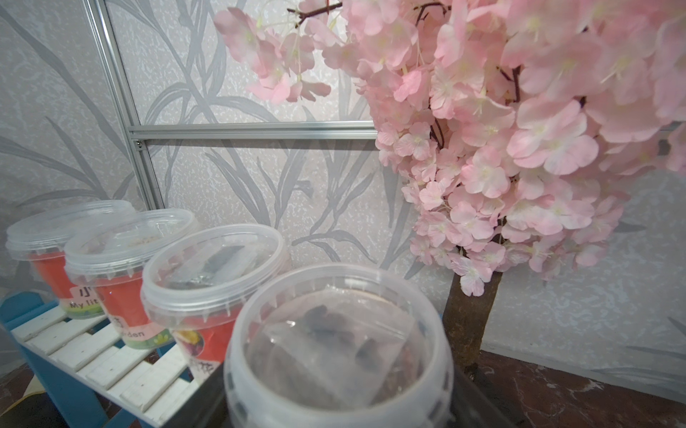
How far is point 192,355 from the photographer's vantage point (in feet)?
0.382

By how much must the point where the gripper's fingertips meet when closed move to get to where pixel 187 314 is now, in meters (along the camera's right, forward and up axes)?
(-0.061, 0.004, 0.013)

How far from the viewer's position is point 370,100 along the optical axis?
0.976 feet

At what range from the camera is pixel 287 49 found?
16.2 cm

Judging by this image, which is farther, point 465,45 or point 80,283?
point 465,45

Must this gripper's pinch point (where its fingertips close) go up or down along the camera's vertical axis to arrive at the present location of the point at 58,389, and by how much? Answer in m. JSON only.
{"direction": "down", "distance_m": 0.087}

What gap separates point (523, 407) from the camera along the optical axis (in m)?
0.373

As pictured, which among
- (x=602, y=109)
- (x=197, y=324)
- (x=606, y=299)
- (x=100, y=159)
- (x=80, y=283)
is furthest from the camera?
(x=100, y=159)

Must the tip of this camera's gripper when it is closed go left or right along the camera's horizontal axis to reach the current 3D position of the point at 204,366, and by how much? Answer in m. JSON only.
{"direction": "left", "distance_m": 0.064}

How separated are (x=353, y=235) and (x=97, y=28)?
2.446ft

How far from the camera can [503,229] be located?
22.9 cm

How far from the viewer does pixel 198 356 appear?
0.115m

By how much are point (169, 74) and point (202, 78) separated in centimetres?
9.9

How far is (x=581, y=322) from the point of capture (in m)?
0.428

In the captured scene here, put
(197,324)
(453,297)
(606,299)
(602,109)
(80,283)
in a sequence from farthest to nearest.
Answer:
1. (606,299)
2. (453,297)
3. (602,109)
4. (80,283)
5. (197,324)

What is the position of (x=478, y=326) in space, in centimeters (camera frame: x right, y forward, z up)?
(19.2, 32.2, -13.9)

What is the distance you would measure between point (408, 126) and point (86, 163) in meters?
0.756

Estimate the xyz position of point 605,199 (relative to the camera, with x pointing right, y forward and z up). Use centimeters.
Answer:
(22.6, 20.1, 1.3)

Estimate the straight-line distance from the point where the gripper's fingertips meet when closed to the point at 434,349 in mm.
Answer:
43

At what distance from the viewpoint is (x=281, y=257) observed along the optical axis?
12.0 cm

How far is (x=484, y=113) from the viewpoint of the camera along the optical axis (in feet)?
0.558

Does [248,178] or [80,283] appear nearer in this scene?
[80,283]

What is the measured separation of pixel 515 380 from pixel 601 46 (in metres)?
0.479

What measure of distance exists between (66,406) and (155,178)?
2.038ft

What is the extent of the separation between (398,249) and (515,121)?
14.12 inches

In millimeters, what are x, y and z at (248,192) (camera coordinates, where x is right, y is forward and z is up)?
(-218, 602, 54)

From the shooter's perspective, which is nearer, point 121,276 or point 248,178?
point 121,276
